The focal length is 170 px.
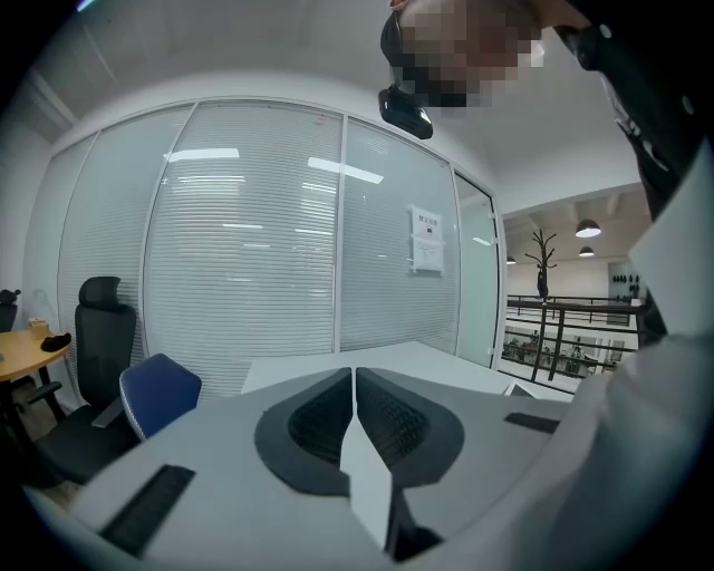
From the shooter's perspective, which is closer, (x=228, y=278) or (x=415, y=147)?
(x=228, y=278)

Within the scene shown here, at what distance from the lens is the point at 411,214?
40.44 inches

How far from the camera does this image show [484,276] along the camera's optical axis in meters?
1.461

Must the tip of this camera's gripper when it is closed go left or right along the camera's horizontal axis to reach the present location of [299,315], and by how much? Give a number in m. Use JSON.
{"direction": "left", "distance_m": 0.276}

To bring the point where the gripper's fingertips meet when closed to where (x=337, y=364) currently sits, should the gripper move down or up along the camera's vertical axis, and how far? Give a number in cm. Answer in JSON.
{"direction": "down", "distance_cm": 29.5}

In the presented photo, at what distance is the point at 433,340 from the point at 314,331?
0.889 meters

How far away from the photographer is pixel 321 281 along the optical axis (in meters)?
0.834

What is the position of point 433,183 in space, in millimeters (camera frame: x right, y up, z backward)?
(603, 780, -1101)

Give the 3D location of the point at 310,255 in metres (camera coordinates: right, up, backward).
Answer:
(-0.214, 0.146, -0.805)

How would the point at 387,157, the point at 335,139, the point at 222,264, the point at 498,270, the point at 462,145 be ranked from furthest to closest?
the point at 498,270
the point at 462,145
the point at 387,157
the point at 335,139
the point at 222,264

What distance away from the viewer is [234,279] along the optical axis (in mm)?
675

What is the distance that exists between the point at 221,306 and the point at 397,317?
961 millimetres

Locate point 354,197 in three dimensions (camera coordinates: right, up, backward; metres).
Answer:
(0.000, 0.487, -0.872)

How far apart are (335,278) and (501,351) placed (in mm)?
2122

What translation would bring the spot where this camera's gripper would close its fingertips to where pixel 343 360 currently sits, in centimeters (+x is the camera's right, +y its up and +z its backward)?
(-6.0, -29.5, -62.8)

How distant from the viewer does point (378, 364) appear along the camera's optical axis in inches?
28.36

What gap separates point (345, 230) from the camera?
86.6 centimetres

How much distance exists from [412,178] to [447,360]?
115.2 cm

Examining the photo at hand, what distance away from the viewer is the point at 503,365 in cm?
152.2

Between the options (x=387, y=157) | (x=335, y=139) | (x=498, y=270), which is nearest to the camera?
(x=335, y=139)

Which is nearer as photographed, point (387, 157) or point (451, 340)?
point (387, 157)

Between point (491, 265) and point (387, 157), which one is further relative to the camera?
point (491, 265)

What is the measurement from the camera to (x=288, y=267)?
0.768 meters

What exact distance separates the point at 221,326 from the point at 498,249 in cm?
247.0

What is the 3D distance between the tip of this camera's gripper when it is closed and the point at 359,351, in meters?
0.798

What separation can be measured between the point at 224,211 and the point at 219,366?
0.745 meters

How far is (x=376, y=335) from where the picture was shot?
0.968m
